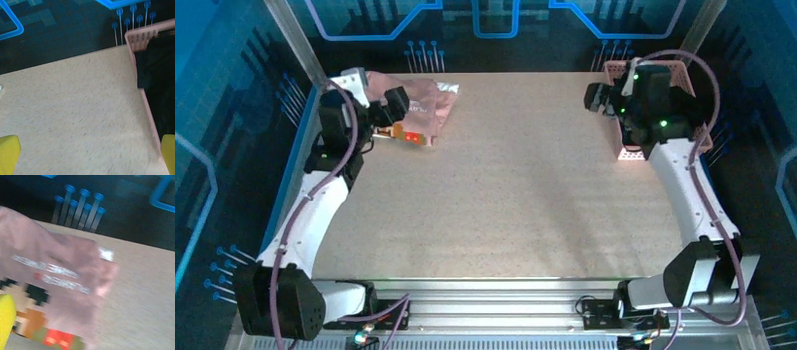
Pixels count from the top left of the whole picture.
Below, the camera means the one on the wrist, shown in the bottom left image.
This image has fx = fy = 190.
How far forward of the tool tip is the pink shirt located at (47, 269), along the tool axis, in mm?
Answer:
Still 208 mm.
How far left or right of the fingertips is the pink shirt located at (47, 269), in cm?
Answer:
For the pink shirt located at (47, 269): 11.1 cm left.
